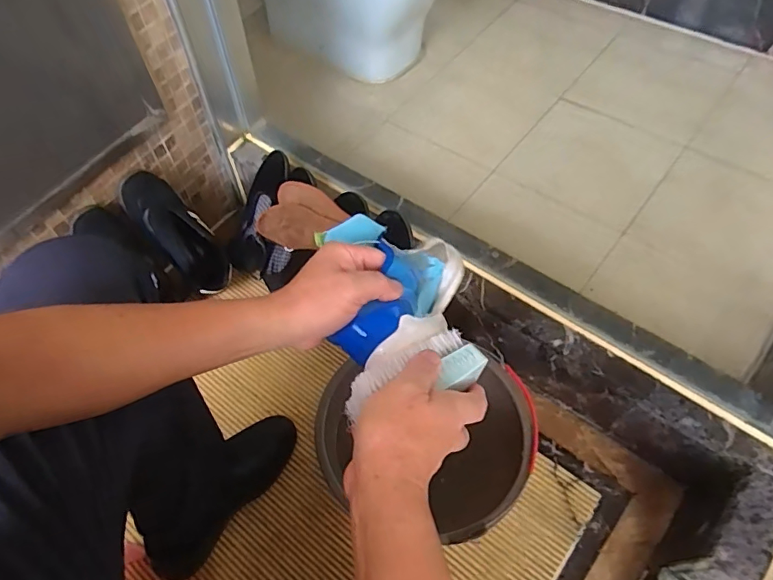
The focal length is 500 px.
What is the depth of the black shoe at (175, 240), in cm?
89.2
